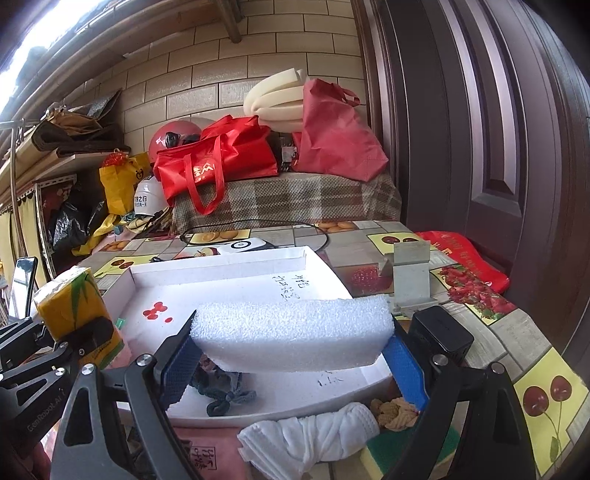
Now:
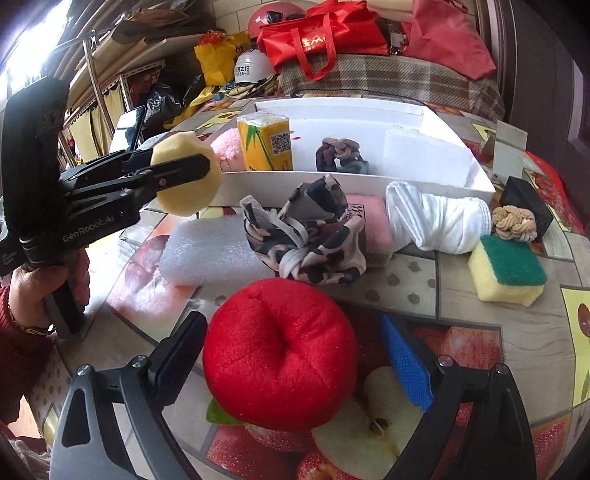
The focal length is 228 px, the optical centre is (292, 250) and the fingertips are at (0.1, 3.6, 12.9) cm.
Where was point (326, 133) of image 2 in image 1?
[202, 304]
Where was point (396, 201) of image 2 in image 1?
[249, 454]
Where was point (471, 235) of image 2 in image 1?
[354, 446]
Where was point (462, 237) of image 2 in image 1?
[343, 451]
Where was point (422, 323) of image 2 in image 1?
out of view
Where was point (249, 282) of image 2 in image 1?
out of view
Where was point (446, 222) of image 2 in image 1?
[319, 446]
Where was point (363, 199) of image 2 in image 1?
[215, 439]
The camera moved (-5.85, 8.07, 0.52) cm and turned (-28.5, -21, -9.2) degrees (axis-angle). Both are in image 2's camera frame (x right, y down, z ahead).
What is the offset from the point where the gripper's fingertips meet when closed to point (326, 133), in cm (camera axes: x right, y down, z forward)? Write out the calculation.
In image 1: (202, 304)
Lens distortion: too large to triangulate
Estimated depth ≈ 29.2 cm
Right of the camera ≈ 4.8 cm
Down from the camera ≈ -16.6 cm
Offset = (right, down, depth) - fingertips = (4.8, -16.6, 29.2) - (0.1, 3.6, 12.9) = (4.7, -20.2, 16.3) cm
If I closed now, would that point be between the fingertips? no
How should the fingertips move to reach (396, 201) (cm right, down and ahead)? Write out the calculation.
In image 1: (249, 454)
Lens distortion: too large to triangulate
Estimated depth ≈ 13.1 cm
Right of the camera ≈ 6.5 cm
Down from the camera ≈ -3.1 cm
Offset = (right, down, depth) - fingertips = (6.5, -3.1, 13.1) - (0.1, 3.6, 12.9) = (6.4, -6.7, 0.2) cm
If I closed now, would that point be between the fingertips? no
